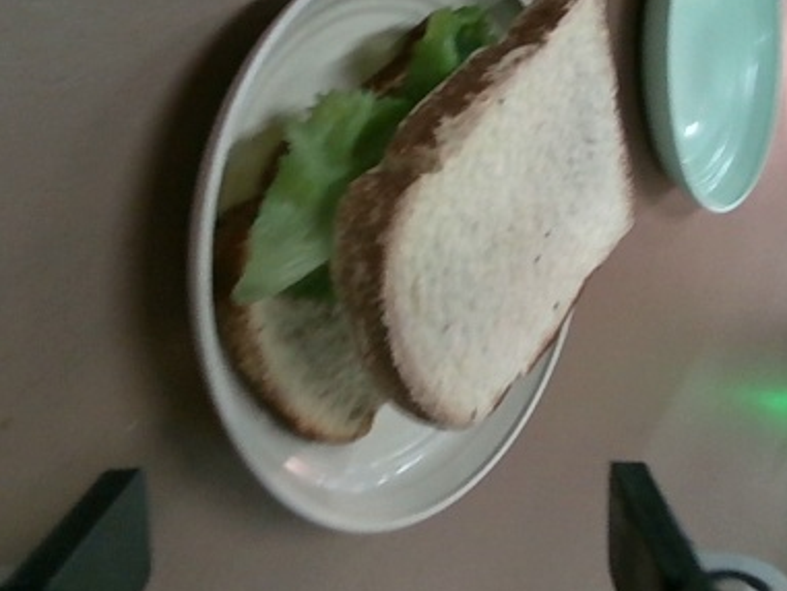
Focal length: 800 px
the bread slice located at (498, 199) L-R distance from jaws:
3.0 centimetres right
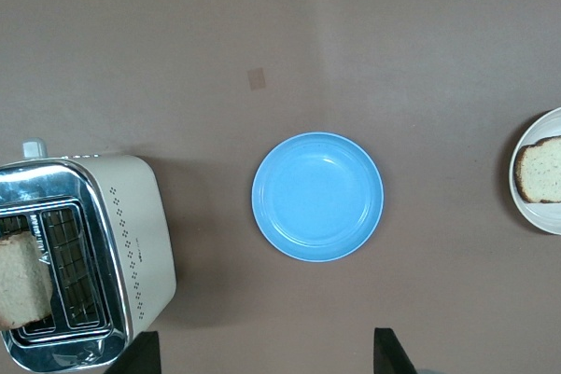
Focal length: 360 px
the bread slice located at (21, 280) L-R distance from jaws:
28.7 centimetres left
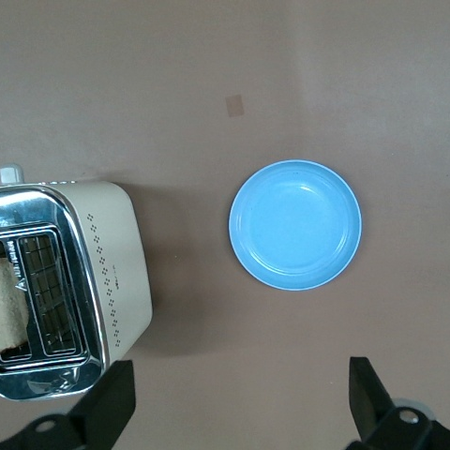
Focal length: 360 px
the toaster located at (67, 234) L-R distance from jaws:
20.6 centimetres left
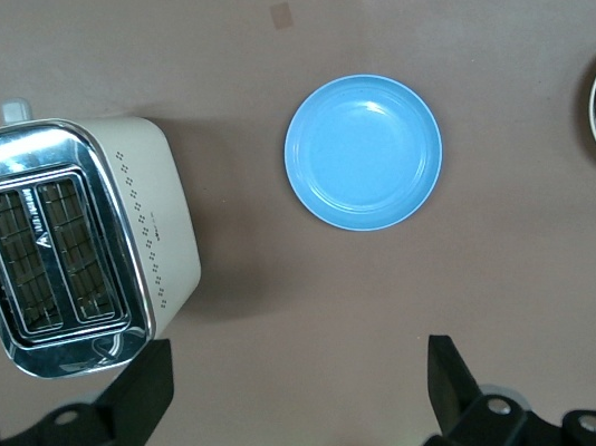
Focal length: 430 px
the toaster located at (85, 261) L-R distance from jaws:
23.5 centimetres left
